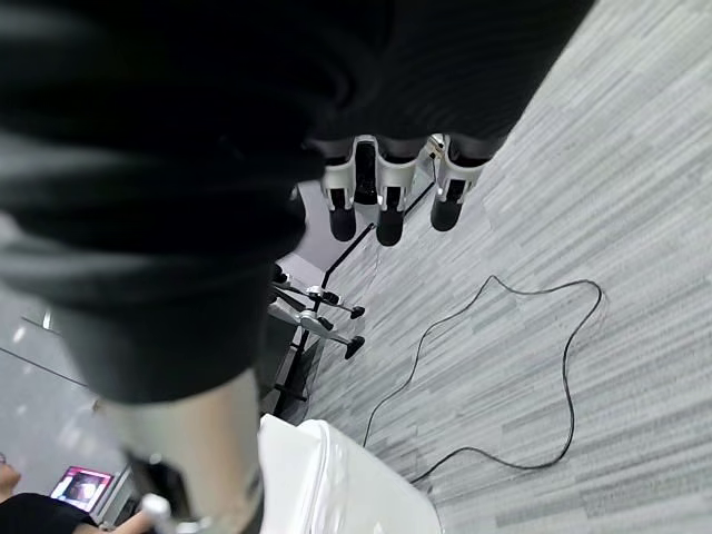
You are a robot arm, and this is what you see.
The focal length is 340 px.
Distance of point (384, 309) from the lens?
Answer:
Roughly 70.2 in.
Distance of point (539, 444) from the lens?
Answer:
Roughly 31.7 in.
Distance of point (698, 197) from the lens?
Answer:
Roughly 30.2 in.
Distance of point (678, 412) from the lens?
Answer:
Roughly 24.1 in.
